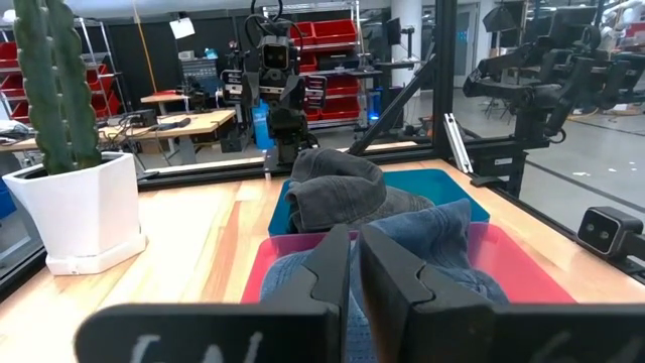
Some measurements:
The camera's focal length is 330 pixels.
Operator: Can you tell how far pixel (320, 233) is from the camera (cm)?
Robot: 36 cm
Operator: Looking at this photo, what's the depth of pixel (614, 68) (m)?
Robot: 0.61 m
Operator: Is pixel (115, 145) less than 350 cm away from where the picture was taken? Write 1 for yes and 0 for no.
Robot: 1
